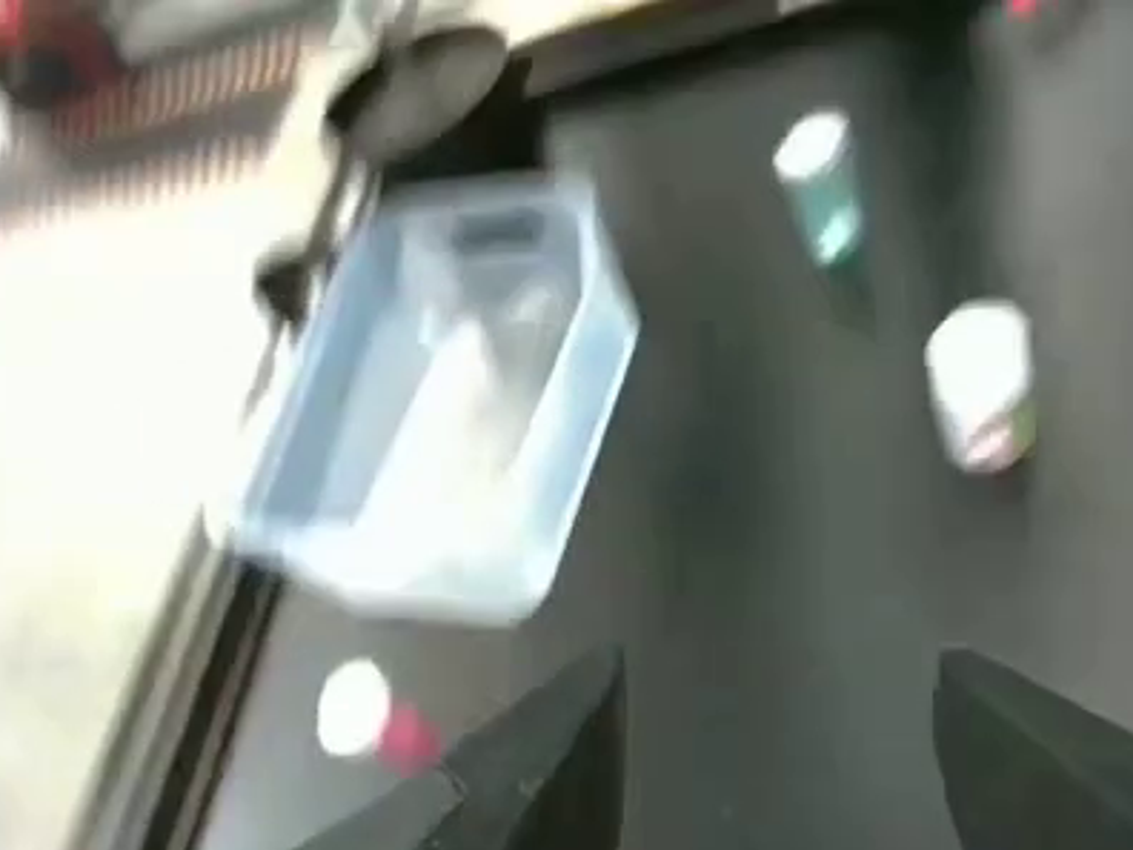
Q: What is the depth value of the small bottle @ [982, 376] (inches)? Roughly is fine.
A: ~13 in
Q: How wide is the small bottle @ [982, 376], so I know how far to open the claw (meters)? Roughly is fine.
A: ~0.04 m
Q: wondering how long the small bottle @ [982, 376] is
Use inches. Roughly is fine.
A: ~3 in
